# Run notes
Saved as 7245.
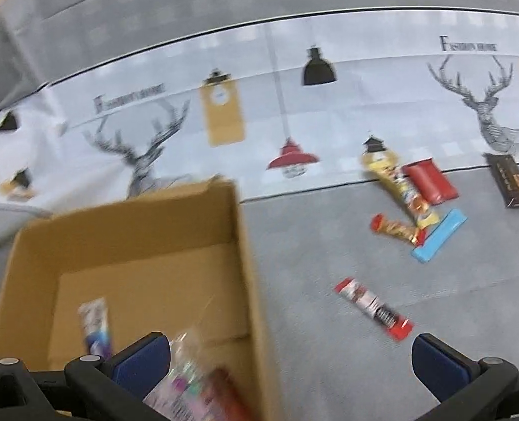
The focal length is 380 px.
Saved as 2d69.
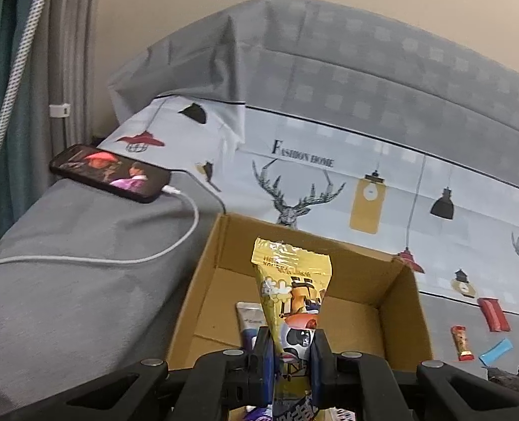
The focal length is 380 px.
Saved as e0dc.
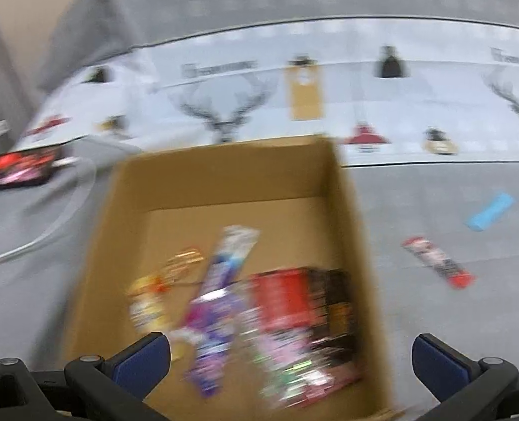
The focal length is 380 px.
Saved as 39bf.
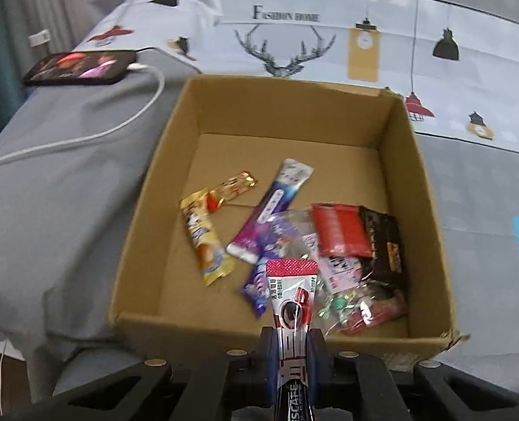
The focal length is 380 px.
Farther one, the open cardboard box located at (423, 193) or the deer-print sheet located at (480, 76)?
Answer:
the deer-print sheet
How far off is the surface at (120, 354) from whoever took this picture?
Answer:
33.1 centimeters
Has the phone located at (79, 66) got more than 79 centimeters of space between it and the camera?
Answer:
nope
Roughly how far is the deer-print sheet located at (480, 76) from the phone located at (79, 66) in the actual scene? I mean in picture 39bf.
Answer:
70.3 centimeters
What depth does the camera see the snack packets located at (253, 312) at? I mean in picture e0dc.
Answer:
36.9 centimeters
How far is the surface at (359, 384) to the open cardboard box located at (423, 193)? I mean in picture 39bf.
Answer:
31.8 centimeters
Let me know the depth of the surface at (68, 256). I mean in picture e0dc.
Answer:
38.0 centimeters
